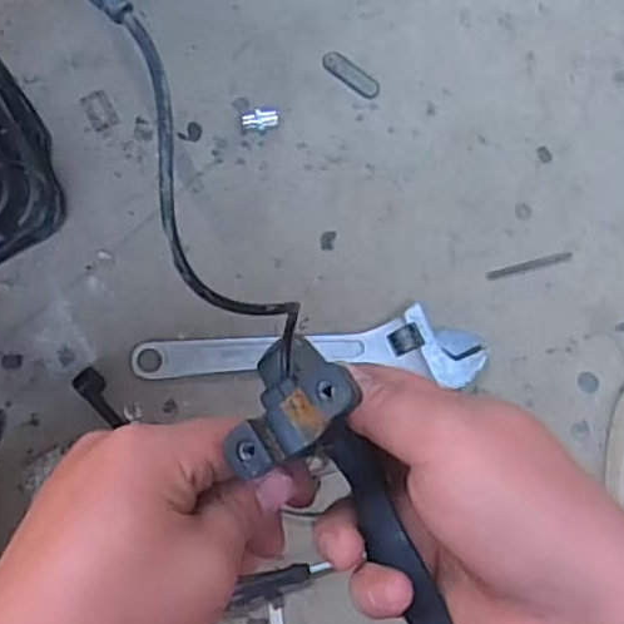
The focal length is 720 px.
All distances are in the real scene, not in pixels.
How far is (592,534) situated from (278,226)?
0.591 m

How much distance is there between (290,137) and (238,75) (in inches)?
3.53

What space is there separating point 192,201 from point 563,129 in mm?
414

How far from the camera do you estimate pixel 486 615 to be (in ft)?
0.763

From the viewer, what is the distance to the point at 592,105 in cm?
81.1

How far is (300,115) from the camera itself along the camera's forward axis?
31.23 inches

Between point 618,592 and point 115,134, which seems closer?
point 618,592

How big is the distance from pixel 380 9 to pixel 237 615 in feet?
2.166

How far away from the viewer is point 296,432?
0.249 m

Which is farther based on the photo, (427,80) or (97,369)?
(427,80)

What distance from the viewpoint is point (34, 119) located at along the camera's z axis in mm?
763

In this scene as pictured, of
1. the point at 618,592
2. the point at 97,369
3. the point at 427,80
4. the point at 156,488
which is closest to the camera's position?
the point at 618,592

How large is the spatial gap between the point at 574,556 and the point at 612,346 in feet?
1.973

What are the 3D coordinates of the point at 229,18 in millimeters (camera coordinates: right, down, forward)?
(-91, -325, 808)

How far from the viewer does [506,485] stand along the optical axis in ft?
0.722

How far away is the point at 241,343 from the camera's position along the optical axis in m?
0.736

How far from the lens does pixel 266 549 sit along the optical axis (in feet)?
0.936

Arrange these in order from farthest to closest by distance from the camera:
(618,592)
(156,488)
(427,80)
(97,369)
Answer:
(427,80), (97,369), (156,488), (618,592)

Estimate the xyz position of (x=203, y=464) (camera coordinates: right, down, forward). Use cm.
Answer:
(-3.8, 5.3, 25.1)

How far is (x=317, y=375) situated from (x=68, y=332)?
552 millimetres

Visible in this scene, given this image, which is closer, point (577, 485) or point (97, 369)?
point (577, 485)

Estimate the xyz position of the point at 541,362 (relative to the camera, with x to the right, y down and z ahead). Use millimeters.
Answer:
(241, 53, 761)

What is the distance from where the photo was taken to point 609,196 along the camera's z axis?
790mm
